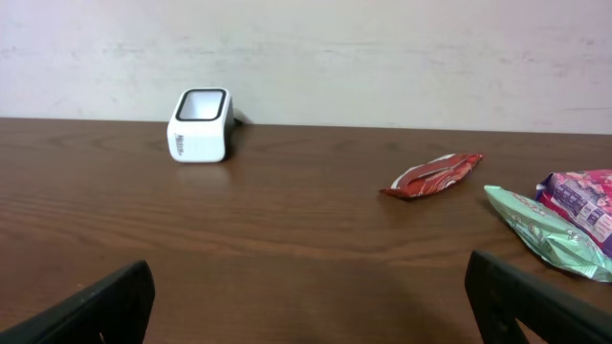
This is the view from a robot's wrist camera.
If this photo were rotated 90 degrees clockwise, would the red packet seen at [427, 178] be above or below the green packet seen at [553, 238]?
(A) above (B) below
A
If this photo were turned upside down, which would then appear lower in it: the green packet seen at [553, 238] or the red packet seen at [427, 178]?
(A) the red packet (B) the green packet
A
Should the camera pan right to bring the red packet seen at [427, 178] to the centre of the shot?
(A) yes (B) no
A
